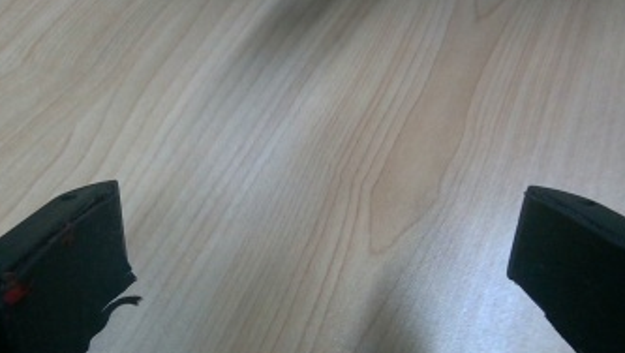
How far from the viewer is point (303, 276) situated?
13.7 centimetres

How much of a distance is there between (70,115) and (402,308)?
0.500ft

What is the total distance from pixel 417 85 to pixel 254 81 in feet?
0.230

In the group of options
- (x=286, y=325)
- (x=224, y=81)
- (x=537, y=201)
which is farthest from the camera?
(x=224, y=81)

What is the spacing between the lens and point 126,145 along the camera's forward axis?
16.0 centimetres

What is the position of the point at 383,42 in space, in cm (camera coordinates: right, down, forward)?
(3.2, -6.1, 19.1)

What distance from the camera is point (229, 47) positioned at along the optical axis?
0.187m

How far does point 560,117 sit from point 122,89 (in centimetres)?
18.4

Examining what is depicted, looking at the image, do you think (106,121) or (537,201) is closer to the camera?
(537,201)

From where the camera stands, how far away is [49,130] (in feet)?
0.531

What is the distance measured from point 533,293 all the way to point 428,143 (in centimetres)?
8.2

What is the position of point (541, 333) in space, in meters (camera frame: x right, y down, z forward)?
(0.072, 0.049, 0.132)

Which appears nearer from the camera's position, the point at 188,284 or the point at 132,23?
the point at 188,284

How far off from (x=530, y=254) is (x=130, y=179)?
133 millimetres

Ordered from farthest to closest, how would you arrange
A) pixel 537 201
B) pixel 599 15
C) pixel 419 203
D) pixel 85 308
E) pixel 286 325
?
pixel 599 15 > pixel 419 203 > pixel 286 325 > pixel 537 201 > pixel 85 308

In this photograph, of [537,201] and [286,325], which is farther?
[286,325]

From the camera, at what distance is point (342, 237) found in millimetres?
145

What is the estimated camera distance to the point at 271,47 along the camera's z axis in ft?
0.616

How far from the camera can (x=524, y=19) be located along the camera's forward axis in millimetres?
201

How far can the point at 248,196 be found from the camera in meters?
0.151

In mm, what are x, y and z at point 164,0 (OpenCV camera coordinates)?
(-75, -88, 201)

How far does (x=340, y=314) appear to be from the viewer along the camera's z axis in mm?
132

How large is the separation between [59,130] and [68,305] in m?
0.130
